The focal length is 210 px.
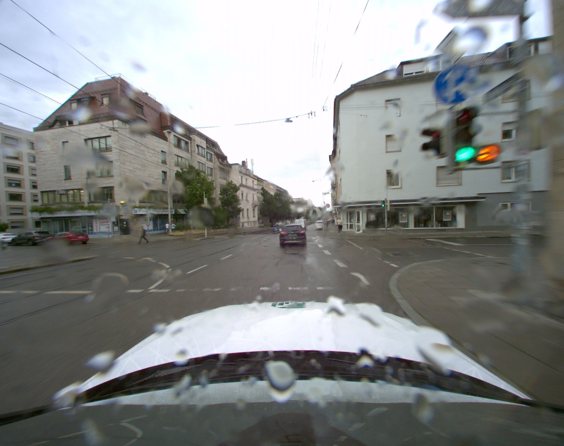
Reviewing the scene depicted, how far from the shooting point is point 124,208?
82.6 feet

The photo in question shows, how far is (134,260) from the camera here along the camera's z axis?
942 centimetres

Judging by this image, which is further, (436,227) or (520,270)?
(436,227)

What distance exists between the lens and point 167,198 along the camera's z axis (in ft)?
112

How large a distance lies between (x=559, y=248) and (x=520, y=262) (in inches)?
22.0

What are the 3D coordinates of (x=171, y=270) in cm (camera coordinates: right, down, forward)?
(-400, 167, 739)

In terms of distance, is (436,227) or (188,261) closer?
(188,261)

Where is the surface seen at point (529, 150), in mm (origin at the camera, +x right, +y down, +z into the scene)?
(3975, -1152, 3445)

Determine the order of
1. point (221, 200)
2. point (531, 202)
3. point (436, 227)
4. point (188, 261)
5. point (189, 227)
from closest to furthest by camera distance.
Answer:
point (531, 202)
point (188, 261)
point (436, 227)
point (189, 227)
point (221, 200)

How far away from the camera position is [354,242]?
14.7m

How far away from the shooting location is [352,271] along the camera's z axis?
6446mm

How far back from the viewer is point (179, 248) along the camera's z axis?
13.8 metres

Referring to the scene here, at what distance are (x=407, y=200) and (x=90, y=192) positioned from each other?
3773 centimetres

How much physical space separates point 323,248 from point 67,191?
3611 centimetres

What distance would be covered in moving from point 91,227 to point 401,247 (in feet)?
116

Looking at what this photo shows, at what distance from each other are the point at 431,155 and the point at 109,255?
13.5 m

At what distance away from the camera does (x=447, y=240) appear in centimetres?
1433

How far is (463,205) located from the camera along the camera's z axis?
58.1 feet

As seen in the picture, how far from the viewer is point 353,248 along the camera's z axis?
11859 mm

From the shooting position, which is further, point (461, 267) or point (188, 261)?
point (188, 261)

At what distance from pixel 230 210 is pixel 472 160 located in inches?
1689

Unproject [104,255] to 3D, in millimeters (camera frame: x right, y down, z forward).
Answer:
(-9286, 1705, 10786)

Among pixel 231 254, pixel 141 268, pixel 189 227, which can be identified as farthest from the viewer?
pixel 189 227
